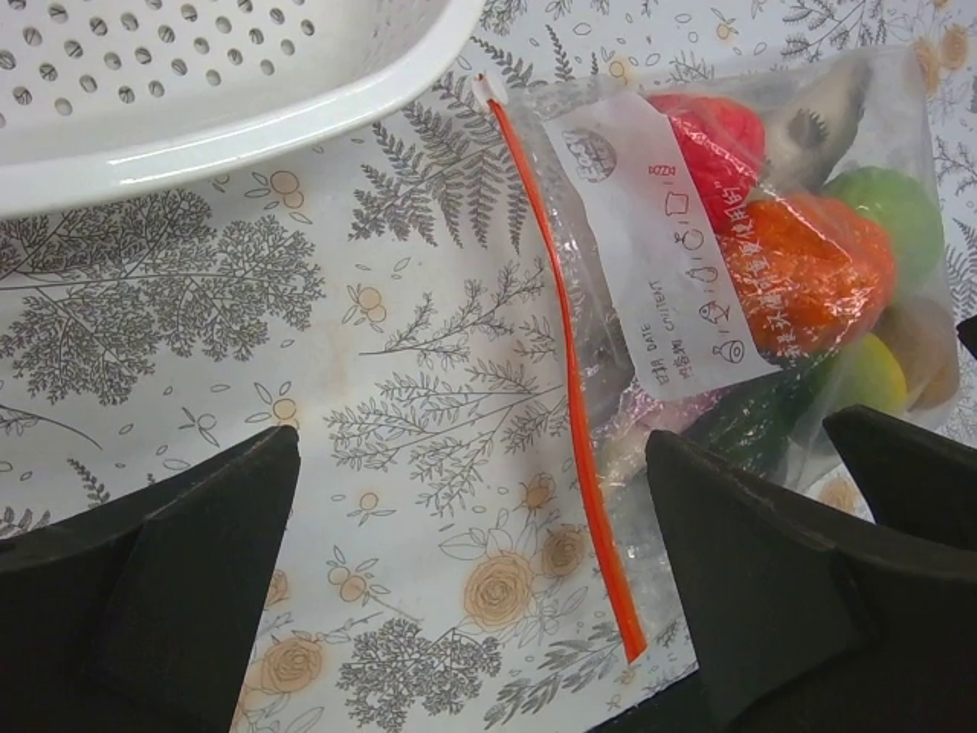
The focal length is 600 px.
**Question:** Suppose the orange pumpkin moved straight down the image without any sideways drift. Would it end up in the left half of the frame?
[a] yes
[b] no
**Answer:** [b] no

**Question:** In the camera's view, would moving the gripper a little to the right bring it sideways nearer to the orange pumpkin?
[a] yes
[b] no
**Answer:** [a] yes

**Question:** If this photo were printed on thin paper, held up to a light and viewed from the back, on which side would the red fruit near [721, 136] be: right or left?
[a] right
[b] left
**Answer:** [b] left

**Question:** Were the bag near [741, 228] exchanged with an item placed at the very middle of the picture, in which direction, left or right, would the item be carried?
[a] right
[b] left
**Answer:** [a] right

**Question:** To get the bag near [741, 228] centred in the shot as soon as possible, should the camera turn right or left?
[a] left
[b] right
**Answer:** [b] right

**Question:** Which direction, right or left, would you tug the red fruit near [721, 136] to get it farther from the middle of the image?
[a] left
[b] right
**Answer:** [b] right

